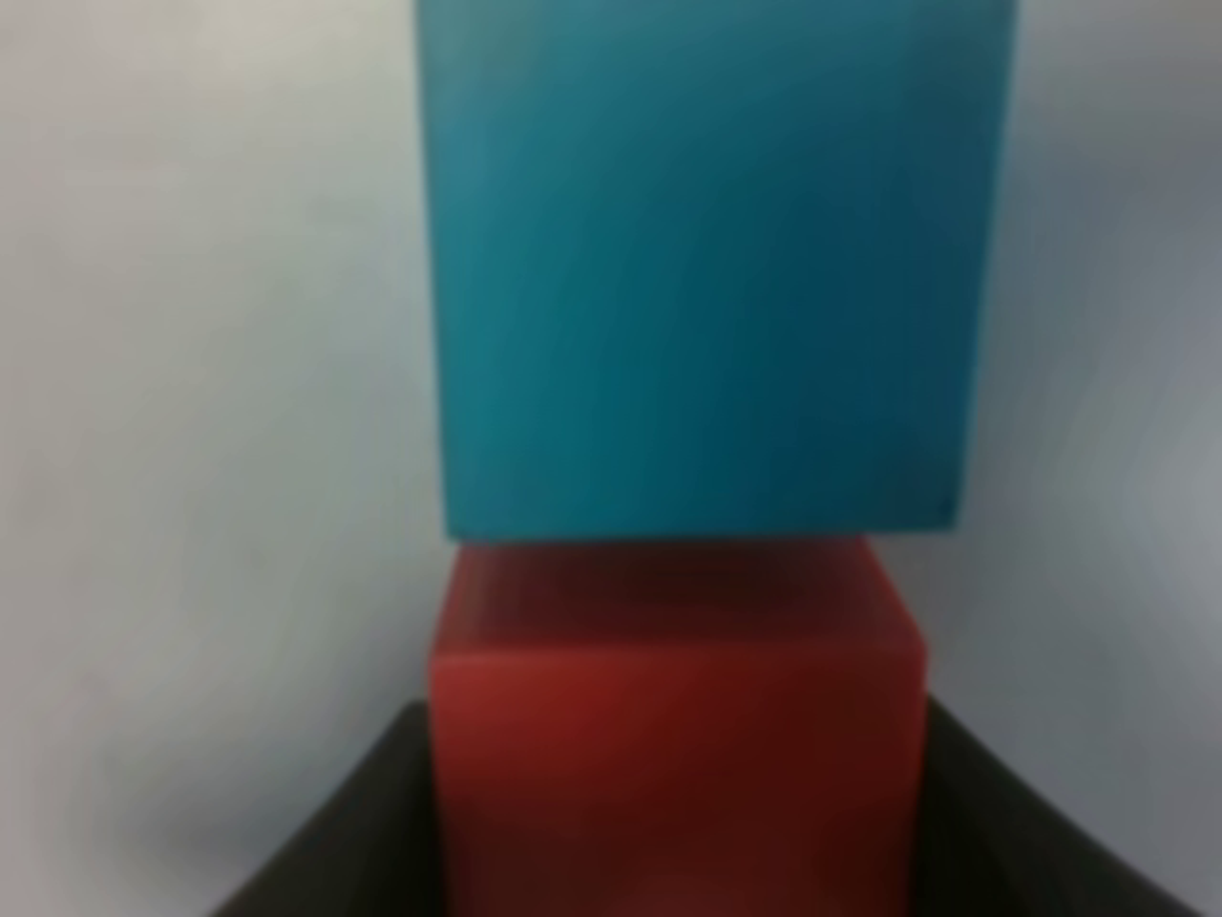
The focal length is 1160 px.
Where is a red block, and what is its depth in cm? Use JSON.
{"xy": [678, 726], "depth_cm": 9.4}
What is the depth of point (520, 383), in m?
0.088
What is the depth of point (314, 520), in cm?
13.3
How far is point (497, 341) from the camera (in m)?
0.087
